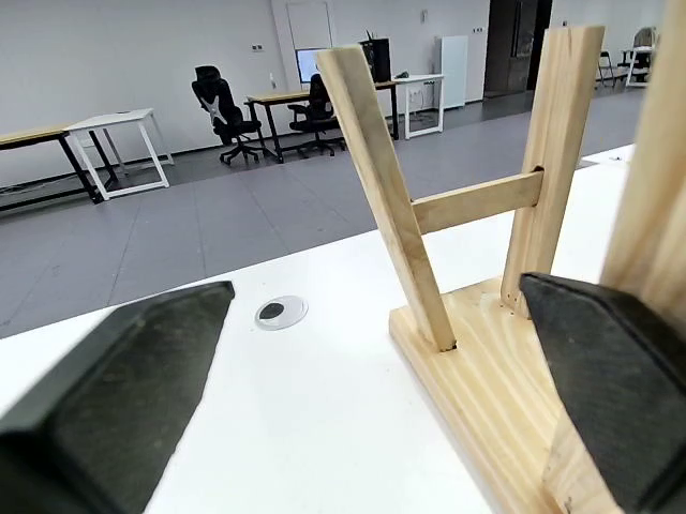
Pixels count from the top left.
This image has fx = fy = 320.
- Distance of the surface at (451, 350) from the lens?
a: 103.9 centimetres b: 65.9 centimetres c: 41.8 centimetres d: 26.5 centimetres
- d
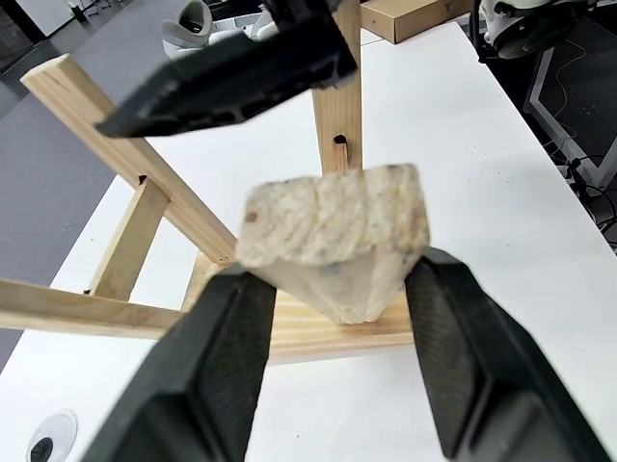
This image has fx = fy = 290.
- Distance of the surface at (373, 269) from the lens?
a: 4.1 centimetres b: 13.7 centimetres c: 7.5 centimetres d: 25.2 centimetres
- c
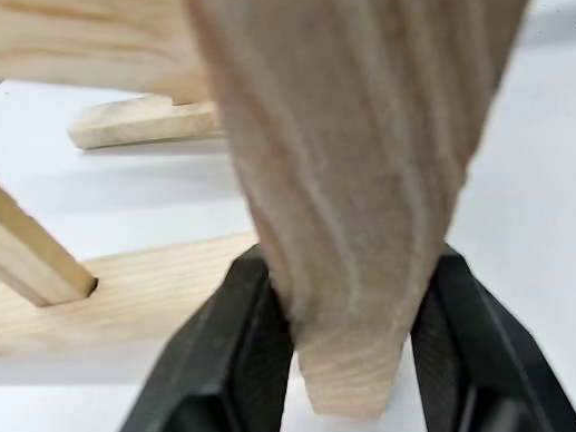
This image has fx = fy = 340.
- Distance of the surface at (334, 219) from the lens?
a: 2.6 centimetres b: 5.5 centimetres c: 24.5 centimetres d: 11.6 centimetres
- b
